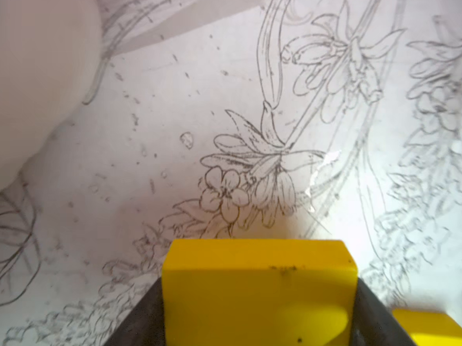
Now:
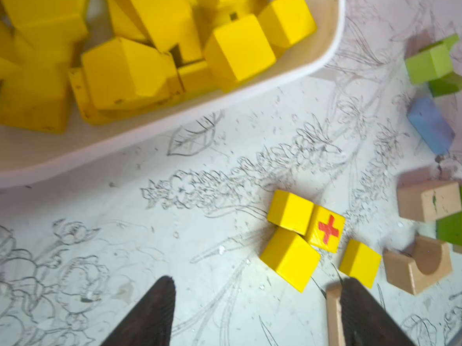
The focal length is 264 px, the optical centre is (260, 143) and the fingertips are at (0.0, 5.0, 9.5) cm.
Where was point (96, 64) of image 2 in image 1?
out of view
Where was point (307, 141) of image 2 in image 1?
[234, 171]
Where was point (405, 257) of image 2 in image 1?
out of view
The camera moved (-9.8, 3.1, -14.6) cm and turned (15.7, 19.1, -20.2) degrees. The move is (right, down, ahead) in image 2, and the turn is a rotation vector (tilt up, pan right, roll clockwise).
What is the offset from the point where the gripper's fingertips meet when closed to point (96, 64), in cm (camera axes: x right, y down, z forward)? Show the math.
In image 1: out of view, so can't triangulate
Depth by eye ≈ 14.3 cm
Right of the camera ≈ -8.9 cm
Down from the camera ≈ -4.0 cm
From the fingertips = (right, down, depth) − fingertips = (-8.9, -4.0, 14.3) − (0.0, 5.0, 9.5) = (-8.9, -9.0, 4.8) cm
If I closed now, would that point be between the fingertips? no
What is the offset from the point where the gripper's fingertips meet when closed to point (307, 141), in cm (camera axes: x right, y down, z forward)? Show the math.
In image 1: (234, 171)
Lens distortion: small
With the camera's turn undone = (234, 171) rotated by (-15.7, -19.1, 20.2) degrees = (110, 224)
Disparity in x = 110 − 307 = -197 px
Pixels from centre = 110 − 260 = -150 px
Depth = (focal length × move right − pixels from centre × move ahead) / disparity = (264 × (-9.8) − (-150) × (-14.6)) / (-197) = (-2587.2 − 2190) / (-197) = -4777.2 / (-197) = 24.2 cm
Right of the camera = (x − centre x) × depth / focal length = (307 − 260) × 24.2 / 264 = 4.3 cm
Down from the camera = (y − centre y) × depth / focal length = (141 − 143) × 24.2 / 264 = -0.2 cm
From the fingertips = (right, down, depth) − fingertips = (4.3, -0.2, 24.2) − (0.0, 5.0, 9.5) = (4.3, -5.2, 14.7) cm
If I closed now, would that point be between the fingertips? no
